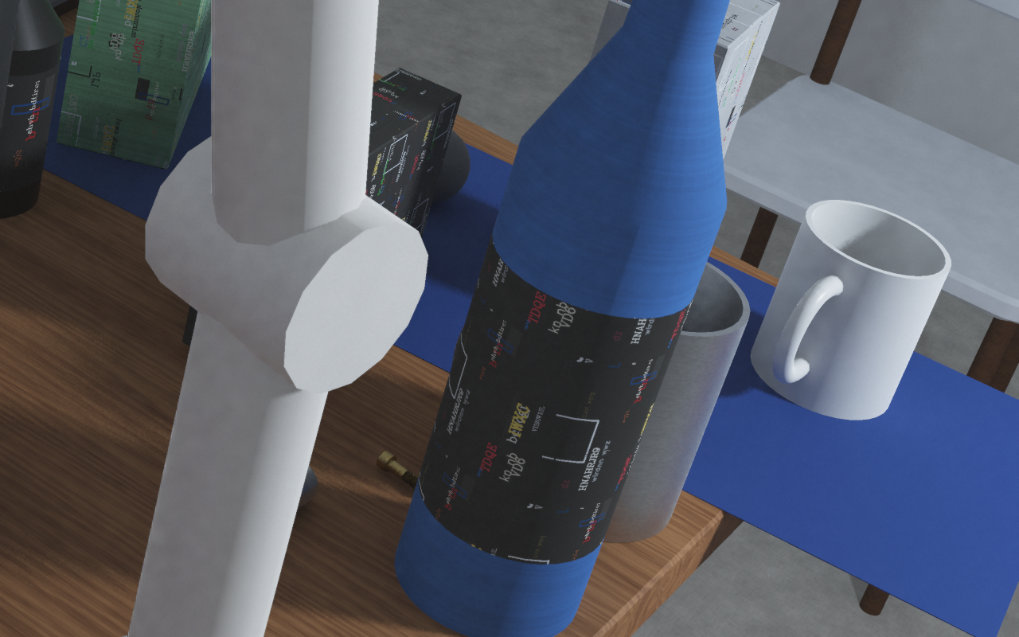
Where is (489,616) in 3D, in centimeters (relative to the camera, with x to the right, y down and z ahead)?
(-0.8, 11.3, 69.6)

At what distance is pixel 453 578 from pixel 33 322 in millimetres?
237

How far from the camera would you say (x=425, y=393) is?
0.839m

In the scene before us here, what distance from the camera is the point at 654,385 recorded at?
66.4cm

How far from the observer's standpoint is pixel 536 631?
70.6 centimetres

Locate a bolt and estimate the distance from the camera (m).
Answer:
[396, 468], 0.774 m

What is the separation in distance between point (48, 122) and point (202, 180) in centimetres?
40.4

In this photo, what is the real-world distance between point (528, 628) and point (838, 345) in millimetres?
272

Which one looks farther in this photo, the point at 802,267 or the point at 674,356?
the point at 802,267

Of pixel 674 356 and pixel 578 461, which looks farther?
pixel 674 356

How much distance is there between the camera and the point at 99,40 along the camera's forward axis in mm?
917

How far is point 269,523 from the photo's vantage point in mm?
532

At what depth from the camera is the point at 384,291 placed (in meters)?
0.497

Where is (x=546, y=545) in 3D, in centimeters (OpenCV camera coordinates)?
(1.4, 8.4, 68.1)

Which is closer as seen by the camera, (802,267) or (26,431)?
(26,431)

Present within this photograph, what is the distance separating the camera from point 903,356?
0.915 metres

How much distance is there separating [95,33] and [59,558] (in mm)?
333

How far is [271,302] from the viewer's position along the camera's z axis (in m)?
0.475
